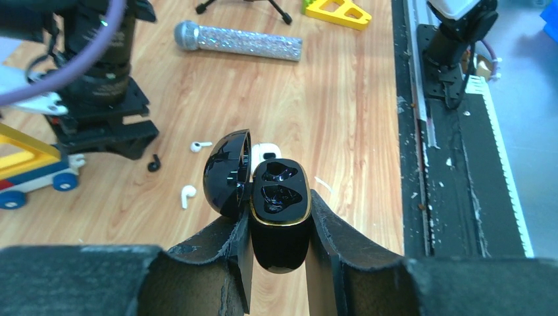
Question: Tell me: point (208, 184) or point (478, 135), which is nearer the camera?
A) point (208, 184) B) point (478, 135)
Answer: A

Question: Can you measure point (478, 135) to point (234, 99)?
A) 0.620 meters B) 0.404 meters C) 0.263 meters
Answer: B

Question: Estimate the camera's range to point (216, 80).
A) 0.239 meters B) 0.501 meters
Answer: B

Question: What distance separates point (234, 99) from the camera?
A) 0.480 meters B) 0.221 meters
Answer: A

Question: Point (245, 22) is less than 0.3 meters from camera, true?
A) No B) Yes
Answer: A

